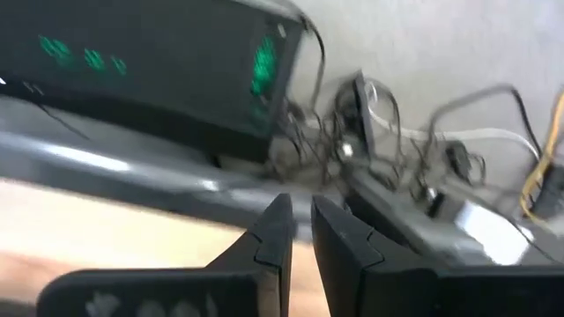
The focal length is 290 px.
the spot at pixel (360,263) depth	6.3 centimetres
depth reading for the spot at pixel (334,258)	8.0 centimetres
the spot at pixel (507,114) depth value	48.8 centimetres
